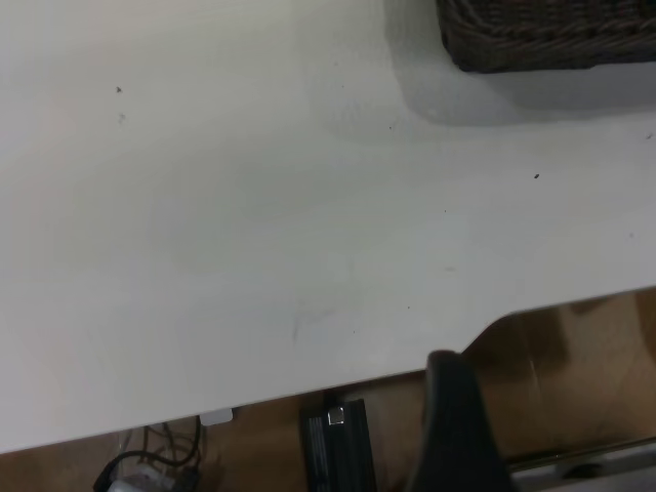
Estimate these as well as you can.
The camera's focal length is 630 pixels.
Which would the camera see as farther away: the basket at (555, 36) or the spot at (179, 142)?
the spot at (179, 142)
depth of the spot at (49, 106)
about 45.6 cm
Could you tell me how far apart the spot at (49, 106) and the basket at (555, 36) really are?
about 34.5 cm
